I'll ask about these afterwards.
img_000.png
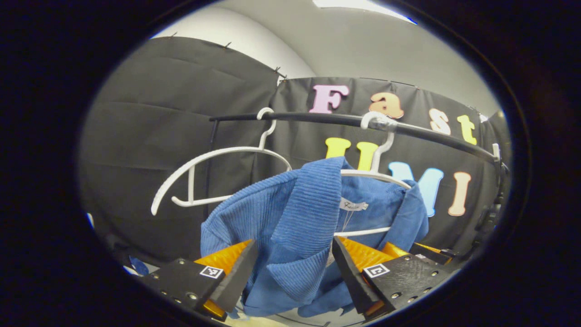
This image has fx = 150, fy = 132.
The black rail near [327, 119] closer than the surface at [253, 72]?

Yes

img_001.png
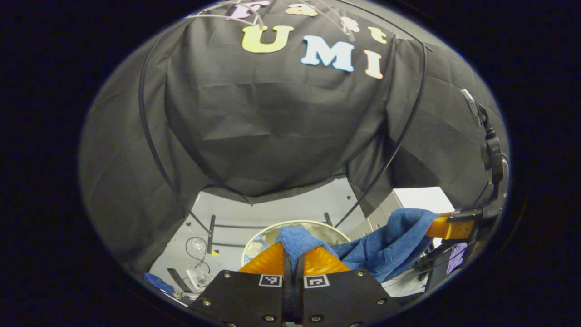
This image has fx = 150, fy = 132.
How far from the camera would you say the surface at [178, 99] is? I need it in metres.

0.595 m

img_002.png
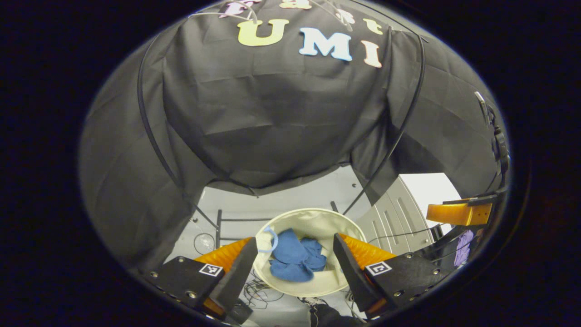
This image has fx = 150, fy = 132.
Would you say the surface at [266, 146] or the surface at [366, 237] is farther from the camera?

The surface at [266, 146]

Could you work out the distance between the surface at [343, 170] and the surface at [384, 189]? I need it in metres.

0.454 m

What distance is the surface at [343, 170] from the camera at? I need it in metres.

1.343 m

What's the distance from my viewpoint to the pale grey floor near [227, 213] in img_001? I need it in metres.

0.830 m

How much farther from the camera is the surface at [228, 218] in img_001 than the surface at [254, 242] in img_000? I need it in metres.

0.668 m

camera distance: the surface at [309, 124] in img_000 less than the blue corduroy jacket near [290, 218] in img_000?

No

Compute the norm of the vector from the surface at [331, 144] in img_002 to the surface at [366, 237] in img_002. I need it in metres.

0.767 m

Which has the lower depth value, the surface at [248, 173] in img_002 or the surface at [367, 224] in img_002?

The surface at [367, 224] in img_002

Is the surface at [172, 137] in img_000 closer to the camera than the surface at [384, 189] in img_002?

Yes

